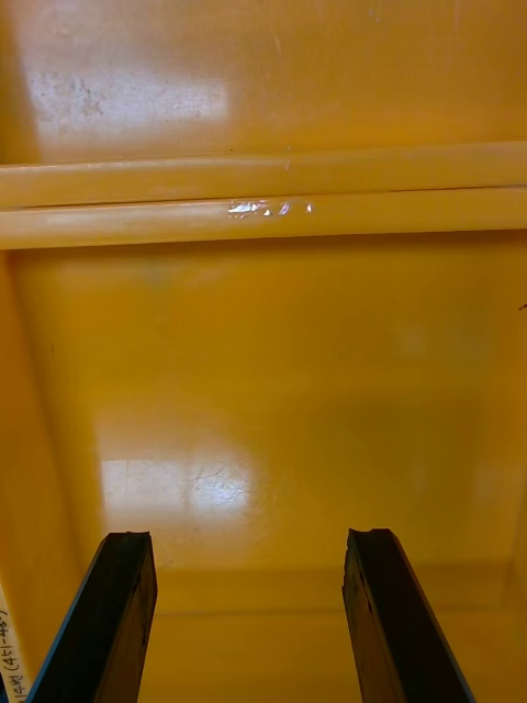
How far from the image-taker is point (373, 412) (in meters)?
0.257

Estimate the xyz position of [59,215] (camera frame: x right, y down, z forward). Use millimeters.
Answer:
(-74, -48, 164)

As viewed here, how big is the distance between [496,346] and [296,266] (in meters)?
0.123

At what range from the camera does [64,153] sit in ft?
0.701

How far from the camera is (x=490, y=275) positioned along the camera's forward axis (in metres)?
0.230

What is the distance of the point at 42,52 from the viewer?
200 millimetres

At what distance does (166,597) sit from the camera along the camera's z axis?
0.997ft

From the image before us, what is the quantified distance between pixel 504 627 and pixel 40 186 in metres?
0.386

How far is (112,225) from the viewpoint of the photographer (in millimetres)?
164

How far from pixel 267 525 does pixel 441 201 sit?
0.222 meters

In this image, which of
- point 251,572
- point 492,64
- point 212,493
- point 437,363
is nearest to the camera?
point 492,64

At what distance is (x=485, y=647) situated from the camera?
0.963 ft

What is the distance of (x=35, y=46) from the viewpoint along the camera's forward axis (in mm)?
199

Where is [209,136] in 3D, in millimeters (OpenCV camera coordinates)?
(-22, -100, 211)

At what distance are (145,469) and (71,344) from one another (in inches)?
3.56

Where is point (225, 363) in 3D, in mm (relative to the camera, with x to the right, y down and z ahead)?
(-16, 13, 248)

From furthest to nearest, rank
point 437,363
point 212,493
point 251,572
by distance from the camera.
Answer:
1. point 251,572
2. point 212,493
3. point 437,363

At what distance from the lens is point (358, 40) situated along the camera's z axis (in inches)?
7.76

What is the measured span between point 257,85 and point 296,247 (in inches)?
3.11

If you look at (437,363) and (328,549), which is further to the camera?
(328,549)

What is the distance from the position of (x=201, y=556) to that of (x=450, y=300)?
0.750ft

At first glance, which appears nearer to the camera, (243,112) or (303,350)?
(243,112)

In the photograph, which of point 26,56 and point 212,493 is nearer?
point 26,56
